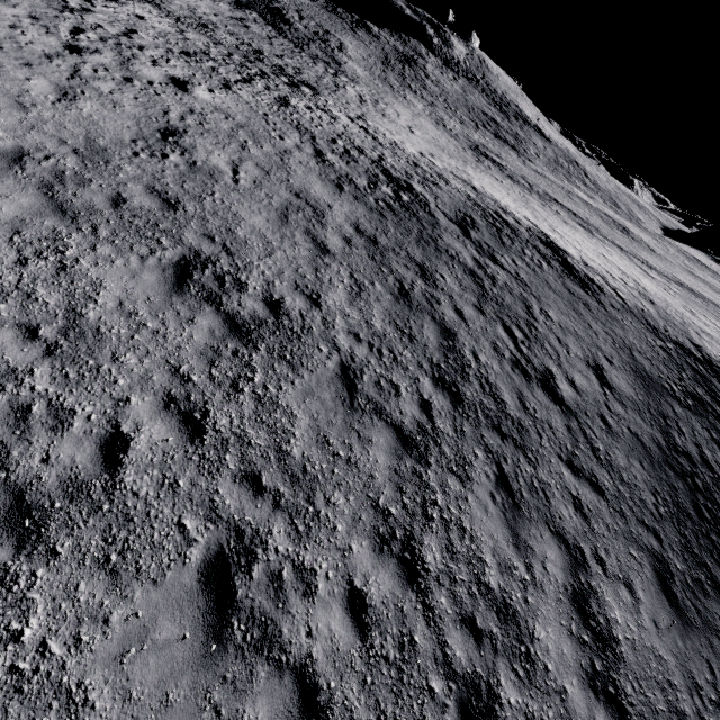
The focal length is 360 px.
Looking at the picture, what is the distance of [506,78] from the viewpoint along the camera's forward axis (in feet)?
252

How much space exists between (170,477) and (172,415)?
0.98m

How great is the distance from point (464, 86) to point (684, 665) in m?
73.2

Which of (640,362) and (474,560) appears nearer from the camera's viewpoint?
(474,560)

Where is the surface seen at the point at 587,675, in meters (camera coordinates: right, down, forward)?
(3.81, 5.28, 6.02)

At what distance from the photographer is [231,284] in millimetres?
7883

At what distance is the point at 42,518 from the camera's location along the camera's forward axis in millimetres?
4336

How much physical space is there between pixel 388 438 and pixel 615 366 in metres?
10.4

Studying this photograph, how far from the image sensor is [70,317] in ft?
19.3

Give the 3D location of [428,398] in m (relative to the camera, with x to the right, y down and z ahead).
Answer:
(1.58, 0.90, 8.34)

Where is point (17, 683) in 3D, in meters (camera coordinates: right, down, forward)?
(-3.39, 3.20, 3.56)

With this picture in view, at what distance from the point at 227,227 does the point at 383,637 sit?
897 cm

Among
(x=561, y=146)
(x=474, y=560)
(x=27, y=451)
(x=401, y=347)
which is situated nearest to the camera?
(x=27, y=451)

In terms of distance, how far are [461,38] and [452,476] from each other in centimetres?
10057

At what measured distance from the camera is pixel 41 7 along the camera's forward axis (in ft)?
42.2

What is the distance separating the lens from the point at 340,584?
17.4 ft

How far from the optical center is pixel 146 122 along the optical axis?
1047cm

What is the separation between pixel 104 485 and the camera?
478 centimetres

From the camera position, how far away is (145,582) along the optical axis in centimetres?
440

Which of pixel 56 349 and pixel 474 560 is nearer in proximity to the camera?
pixel 56 349

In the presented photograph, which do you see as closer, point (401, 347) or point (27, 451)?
point (27, 451)

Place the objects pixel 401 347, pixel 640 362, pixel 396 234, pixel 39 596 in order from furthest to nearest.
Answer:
pixel 640 362, pixel 396 234, pixel 401 347, pixel 39 596

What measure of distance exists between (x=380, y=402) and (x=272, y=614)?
4.13 meters
